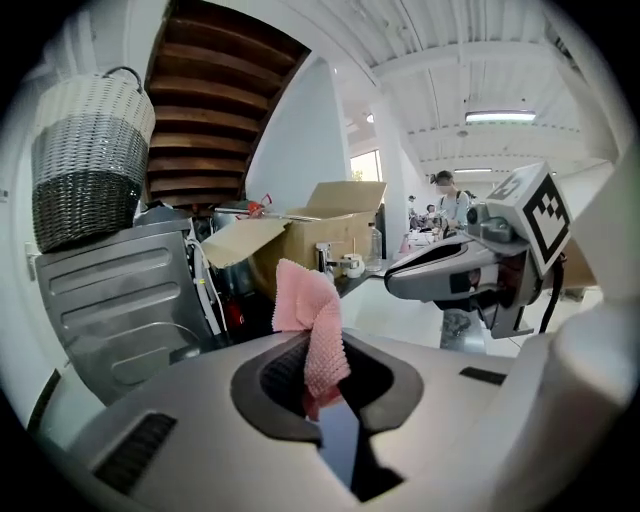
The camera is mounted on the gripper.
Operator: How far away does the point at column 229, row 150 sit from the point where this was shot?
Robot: 4.4ft
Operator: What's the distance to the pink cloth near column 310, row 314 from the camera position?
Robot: 0.3ft
